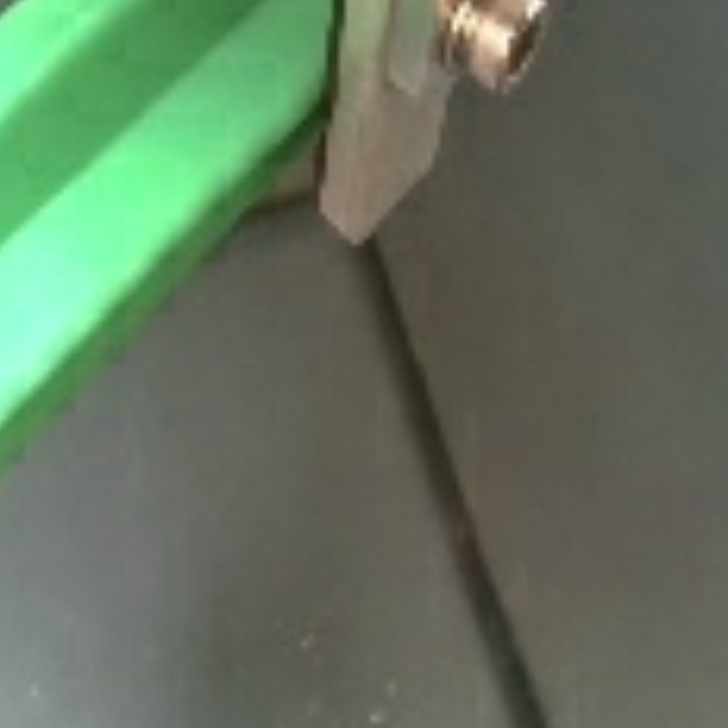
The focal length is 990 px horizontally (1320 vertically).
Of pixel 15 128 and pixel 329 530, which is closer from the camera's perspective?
pixel 15 128

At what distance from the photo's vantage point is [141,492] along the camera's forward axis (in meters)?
0.29

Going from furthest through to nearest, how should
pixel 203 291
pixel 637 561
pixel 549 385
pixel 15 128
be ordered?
pixel 203 291, pixel 549 385, pixel 637 561, pixel 15 128

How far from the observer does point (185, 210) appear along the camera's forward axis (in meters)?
0.11

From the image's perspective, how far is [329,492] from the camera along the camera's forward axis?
1.001ft

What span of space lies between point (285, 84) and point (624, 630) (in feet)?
0.60

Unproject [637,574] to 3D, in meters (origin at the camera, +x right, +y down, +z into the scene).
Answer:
(0.069, 0.040, 0.270)

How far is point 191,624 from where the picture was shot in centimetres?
28.2

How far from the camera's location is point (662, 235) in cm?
27.9

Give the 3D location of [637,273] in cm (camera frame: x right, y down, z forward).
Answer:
(7.3, -1.9, 28.1)

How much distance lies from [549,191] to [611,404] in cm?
5.2

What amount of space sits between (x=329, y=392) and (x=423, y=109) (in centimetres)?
19.5

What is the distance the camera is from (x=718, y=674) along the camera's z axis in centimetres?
25.6

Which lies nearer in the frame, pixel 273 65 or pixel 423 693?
pixel 273 65

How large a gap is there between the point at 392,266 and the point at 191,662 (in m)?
0.12

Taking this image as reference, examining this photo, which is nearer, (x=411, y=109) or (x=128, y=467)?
(x=411, y=109)

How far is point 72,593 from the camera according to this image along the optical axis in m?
0.28

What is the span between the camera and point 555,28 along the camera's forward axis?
0.30 meters

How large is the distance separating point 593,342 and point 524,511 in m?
0.04

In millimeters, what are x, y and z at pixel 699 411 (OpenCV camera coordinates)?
(84, 8, 268)

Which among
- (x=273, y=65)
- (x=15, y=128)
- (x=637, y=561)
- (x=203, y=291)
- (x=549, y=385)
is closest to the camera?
(x=15, y=128)

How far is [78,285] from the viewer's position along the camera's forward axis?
0.11 meters

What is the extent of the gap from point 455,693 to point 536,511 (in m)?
0.04
